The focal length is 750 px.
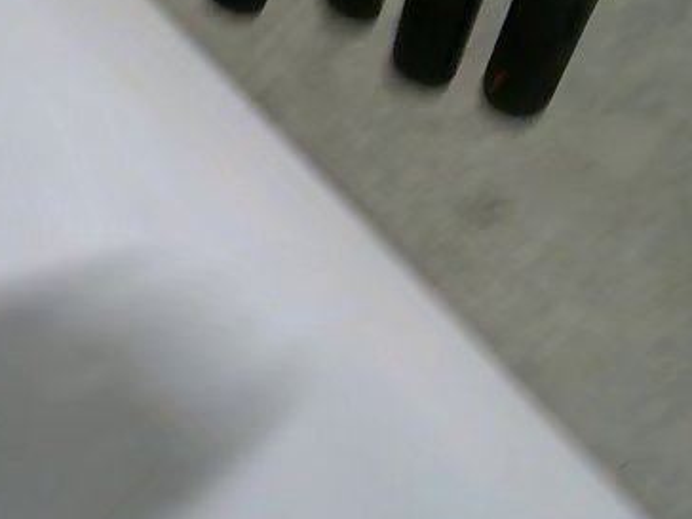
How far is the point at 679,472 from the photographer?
53.0 cm

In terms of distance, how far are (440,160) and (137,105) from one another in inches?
8.64

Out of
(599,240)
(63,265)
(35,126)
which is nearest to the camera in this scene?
(63,265)

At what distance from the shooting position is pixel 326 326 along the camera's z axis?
42.1cm

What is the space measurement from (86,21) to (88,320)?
302 millimetres

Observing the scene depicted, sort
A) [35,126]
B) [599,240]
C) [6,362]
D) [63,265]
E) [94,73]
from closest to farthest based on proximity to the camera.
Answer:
[6,362]
[63,265]
[35,126]
[94,73]
[599,240]

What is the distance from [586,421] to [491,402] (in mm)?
64

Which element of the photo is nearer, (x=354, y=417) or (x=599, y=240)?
(x=354, y=417)

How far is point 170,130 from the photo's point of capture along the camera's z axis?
1.500ft

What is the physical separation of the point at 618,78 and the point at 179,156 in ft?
0.946

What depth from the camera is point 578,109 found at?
1.685 feet

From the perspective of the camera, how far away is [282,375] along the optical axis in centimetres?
34.4

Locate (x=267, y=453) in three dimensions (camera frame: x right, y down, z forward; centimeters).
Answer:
(-3.1, 7.4, 29.3)

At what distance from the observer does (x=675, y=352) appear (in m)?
0.519

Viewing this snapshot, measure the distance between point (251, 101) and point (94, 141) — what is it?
23.0 centimetres

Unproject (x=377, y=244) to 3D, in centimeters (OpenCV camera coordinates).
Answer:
(2.2, -1.2, 56.8)

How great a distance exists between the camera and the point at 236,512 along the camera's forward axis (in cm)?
25.6

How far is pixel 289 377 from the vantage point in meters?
0.349

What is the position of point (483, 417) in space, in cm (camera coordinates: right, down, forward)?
(8.7, 10.0, 50.8)

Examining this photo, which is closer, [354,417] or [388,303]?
[354,417]

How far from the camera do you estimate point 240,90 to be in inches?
22.91

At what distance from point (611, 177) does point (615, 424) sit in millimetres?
165
